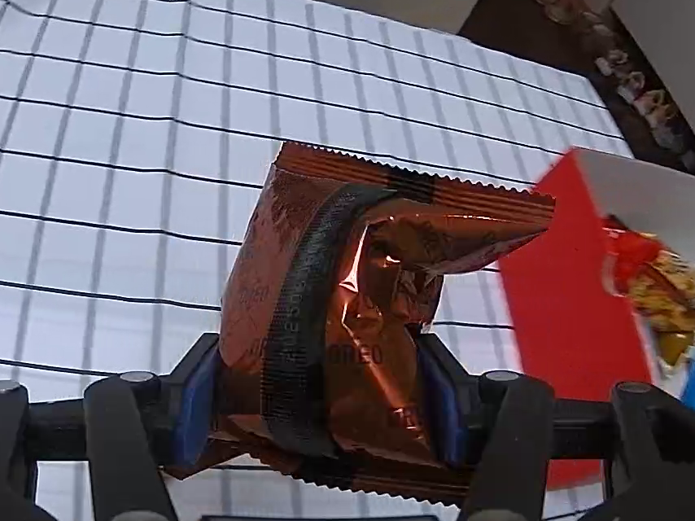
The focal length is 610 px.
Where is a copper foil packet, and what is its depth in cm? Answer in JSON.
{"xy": [350, 248], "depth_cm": 12.1}
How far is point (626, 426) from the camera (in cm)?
7.9
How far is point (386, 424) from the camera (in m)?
0.112
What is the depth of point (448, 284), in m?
0.420
